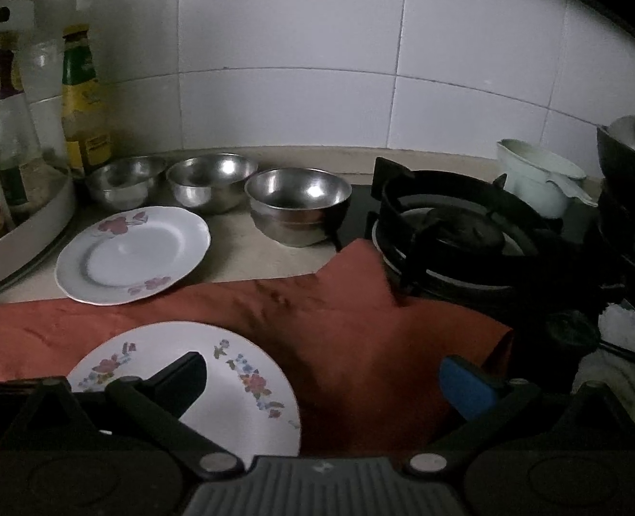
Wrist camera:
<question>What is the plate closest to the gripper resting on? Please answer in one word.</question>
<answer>Cloth</answer>
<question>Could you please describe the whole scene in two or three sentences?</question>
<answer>This is a kitchen counter against a white tiled wall, with three shiny metal bowls, two white floral plates and some bottles on the left. A reddish-brown cloth lies across the front, and a black gas stove with a pale pot behind it is on the right. Dark gripper parts are visible along the bottom edge.</answer>
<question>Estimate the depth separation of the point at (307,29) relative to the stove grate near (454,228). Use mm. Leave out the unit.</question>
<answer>58</answer>
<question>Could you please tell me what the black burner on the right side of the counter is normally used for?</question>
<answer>Heating and cooking food</answer>
